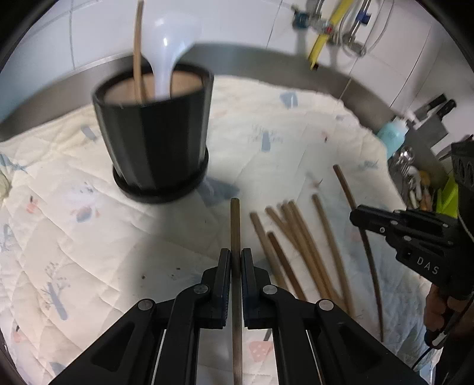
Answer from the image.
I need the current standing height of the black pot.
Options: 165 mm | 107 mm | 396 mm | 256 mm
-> 107 mm
